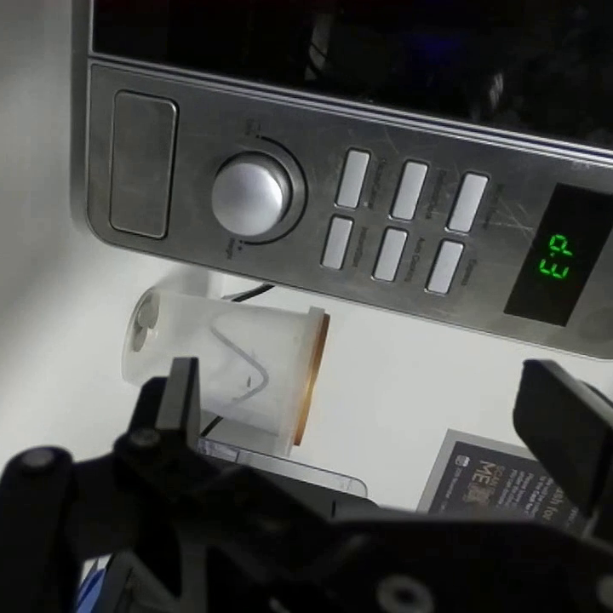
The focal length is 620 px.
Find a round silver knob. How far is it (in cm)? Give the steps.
Pixel: (252, 195)
Edge pixels: (233, 234), (268, 156)
Size in pixels = √((268 - 233)² + (234 - 156)²) = 85 px
True size ≈ 3.2 cm
Depth = focal length × true size / size in pixels = 620 × 3.2 / 85 = 23.3 cm
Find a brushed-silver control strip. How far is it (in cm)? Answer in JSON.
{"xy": [300, 256], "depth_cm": 24.9}
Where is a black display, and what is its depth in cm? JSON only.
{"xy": [564, 254], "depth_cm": 22.6}
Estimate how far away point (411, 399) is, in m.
0.730
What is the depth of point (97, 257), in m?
0.332
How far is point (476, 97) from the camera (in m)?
0.211
